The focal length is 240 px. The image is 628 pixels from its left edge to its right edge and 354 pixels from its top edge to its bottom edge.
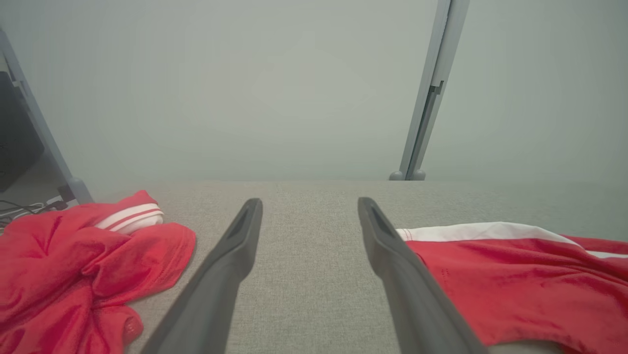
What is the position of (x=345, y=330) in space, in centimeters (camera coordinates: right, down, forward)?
(2.6, 12.1, 20.3)

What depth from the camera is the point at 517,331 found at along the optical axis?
183 millimetres

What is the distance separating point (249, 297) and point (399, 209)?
23.7 centimetres

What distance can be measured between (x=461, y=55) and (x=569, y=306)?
24.12 inches

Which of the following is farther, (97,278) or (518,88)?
(518,88)

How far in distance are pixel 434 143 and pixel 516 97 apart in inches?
9.63

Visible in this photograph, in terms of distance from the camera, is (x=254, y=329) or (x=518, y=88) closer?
(x=254, y=329)

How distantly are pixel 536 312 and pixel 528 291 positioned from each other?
0.027 m

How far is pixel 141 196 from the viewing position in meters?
0.286

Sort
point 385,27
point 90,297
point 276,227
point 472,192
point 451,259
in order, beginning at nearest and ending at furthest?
point 90,297 → point 451,259 → point 276,227 → point 472,192 → point 385,27

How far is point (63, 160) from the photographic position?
0.640 m

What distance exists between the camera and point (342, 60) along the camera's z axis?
0.579 m

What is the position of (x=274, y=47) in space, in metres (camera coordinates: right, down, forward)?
(-0.094, -0.327, 0.554)

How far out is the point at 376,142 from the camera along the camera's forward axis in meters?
0.695

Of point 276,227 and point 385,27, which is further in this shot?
point 385,27

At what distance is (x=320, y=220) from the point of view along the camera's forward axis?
0.327 metres

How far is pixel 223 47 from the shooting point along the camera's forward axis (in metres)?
0.545

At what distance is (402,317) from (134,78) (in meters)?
0.735

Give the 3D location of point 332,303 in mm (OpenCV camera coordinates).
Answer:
(17, 107, 222)

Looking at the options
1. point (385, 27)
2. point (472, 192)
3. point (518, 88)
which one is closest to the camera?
point (472, 192)

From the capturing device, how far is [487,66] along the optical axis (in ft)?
1.988

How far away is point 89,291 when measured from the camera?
19.0cm

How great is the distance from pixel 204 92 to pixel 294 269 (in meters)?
0.530
